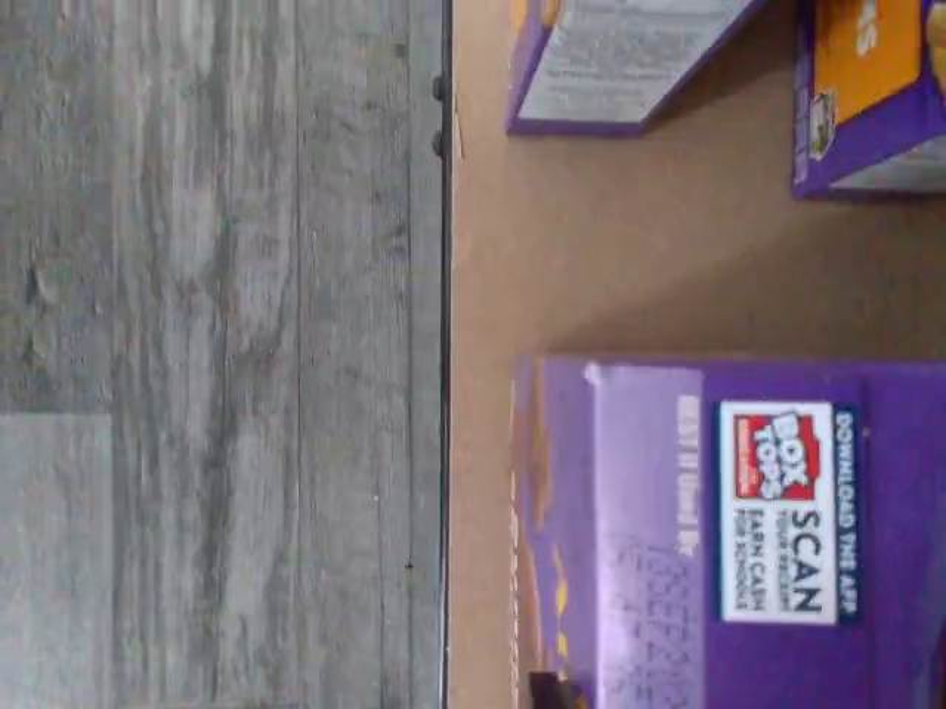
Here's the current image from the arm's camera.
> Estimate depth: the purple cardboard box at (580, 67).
About 24.3 cm.
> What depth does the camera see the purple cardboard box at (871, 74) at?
About 26.4 cm.
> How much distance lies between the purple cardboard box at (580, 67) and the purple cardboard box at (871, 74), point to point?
About 9.0 cm.
